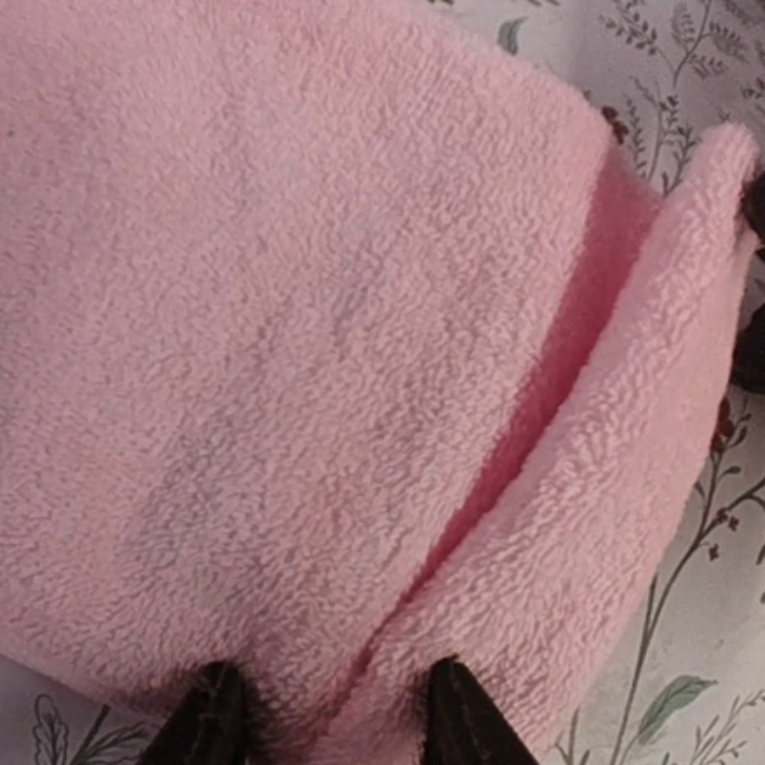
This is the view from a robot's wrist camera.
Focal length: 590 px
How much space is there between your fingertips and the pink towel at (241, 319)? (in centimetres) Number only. 6.6
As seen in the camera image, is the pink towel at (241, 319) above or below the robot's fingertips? above
